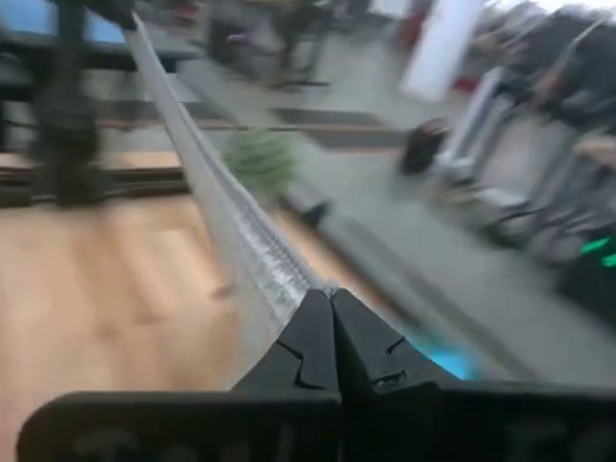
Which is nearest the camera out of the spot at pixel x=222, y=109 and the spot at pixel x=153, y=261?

The spot at pixel x=153, y=261.

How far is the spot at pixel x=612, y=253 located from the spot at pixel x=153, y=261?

2.7 m.

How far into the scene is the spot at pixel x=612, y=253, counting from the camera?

2.5 m.

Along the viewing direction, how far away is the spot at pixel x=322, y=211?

0.8 m.

